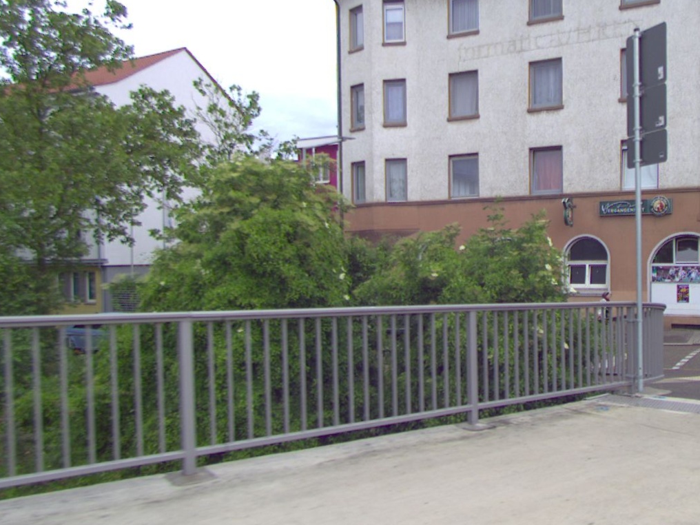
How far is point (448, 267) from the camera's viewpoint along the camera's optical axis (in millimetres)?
10481

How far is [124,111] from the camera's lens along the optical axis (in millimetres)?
23911

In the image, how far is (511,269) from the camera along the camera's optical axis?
33.5 feet

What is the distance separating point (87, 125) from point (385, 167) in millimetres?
11451

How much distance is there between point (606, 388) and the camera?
392 inches

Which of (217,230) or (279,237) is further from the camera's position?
(217,230)

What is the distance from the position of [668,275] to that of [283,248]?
1626 cm

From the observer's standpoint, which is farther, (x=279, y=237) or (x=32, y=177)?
(x=32, y=177)

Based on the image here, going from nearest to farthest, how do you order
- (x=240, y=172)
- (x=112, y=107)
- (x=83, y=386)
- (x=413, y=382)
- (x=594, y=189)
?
(x=413, y=382), (x=83, y=386), (x=240, y=172), (x=112, y=107), (x=594, y=189)

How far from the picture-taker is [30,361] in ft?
62.0

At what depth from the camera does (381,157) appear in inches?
1109

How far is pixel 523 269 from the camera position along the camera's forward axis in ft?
33.2

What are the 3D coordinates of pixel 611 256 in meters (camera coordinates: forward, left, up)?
(23.37, -9.31, 0.20)

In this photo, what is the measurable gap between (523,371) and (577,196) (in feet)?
53.2

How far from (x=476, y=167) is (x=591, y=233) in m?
5.94

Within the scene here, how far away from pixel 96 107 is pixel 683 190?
18840 millimetres

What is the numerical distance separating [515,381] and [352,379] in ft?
10.9

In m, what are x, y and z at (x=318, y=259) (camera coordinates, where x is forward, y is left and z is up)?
(12.08, 0.50, 0.05)

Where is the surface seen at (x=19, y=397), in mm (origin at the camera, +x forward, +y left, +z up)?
(13062, 5799, -2323)

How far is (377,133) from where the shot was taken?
92.4ft

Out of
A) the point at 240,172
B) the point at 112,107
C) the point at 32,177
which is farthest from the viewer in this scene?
the point at 112,107

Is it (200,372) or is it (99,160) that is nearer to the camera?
(200,372)

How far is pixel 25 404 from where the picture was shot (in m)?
13.1
